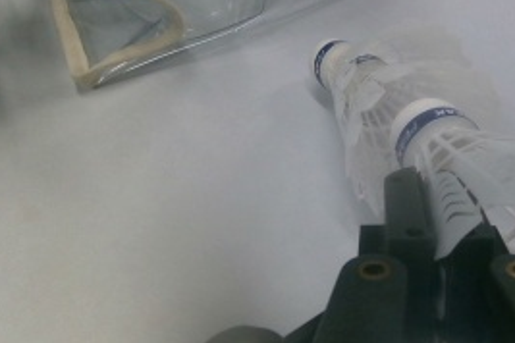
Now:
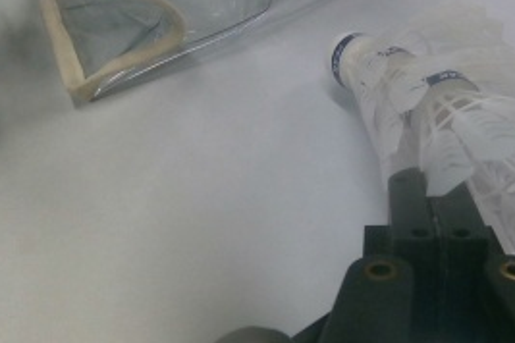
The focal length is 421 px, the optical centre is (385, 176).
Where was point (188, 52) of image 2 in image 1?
[185, 49]
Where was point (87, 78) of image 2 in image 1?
[91, 67]
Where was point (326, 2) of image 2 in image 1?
[316, 9]
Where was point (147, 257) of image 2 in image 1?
[140, 228]
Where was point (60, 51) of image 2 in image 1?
[66, 40]
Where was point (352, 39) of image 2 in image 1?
[332, 46]
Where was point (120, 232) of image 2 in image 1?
[116, 206]
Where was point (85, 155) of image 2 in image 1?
[87, 137]
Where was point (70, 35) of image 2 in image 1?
[76, 26]
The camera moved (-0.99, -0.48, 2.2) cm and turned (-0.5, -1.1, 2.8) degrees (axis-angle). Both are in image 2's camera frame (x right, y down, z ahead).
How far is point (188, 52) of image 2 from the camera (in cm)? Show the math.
In image 1: (185, 49)
Lens distortion: small
Corrected for the turn = (185, 49) rotated by (0.5, 1.1, -2.8) degrees = (188, 56)
Disparity in y = 56 - 52 = 4 px, too small to triangulate
Depth by eye ≈ 23.8 cm
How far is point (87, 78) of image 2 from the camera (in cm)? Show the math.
In image 1: (91, 67)
Lens distortion: small
Corrected for the turn = (91, 67) rotated by (0.5, 1.1, -2.8) degrees = (97, 79)
Disparity in x = 97 - 87 = 10 px
Pixels from centre = 97 - 385 = -288 px
Depth = (focal length × move right - pixels from centre × move ahead) / disparity = (421 × (-0.99) - (-288) × 2.2) / 10 = (-416.79 - (-633.6)) / 10 = 216.81 / 10 = 21.7 cm
